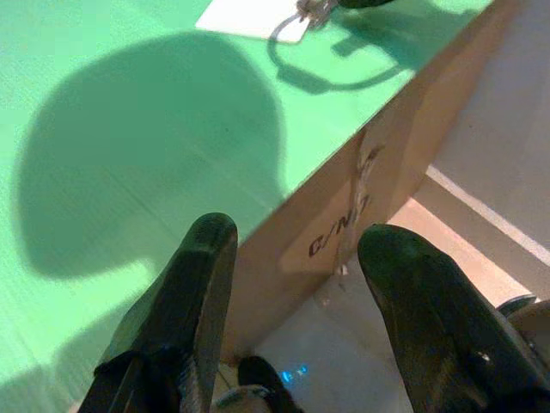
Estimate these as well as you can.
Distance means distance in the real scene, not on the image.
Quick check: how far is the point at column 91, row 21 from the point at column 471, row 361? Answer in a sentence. The direct distance between the point at column 91, row 21 and the point at column 471, row 361 works out to 30.3 cm.
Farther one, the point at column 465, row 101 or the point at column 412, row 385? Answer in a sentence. Between the point at column 465, row 101 and the point at column 412, row 385, the more distant from the lens is the point at column 465, row 101.
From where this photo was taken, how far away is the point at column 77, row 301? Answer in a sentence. In camera coordinates, the point at column 77, row 301 has a depth of 15.5 cm.
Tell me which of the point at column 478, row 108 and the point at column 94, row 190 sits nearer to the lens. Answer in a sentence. Depth-wise, of the point at column 478, row 108 and the point at column 94, row 190, the nearer is the point at column 94, row 190.
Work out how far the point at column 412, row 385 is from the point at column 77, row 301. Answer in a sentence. In the real scene, the point at column 412, row 385 and the point at column 77, row 301 are separated by 14.2 cm, point to point.
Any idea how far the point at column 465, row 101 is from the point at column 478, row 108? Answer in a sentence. Between the point at column 465, row 101 and the point at column 478, row 108, the distance is 2.1 cm.
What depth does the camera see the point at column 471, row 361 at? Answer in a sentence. The point at column 471, row 361 has a depth from the camera of 5.7 cm.
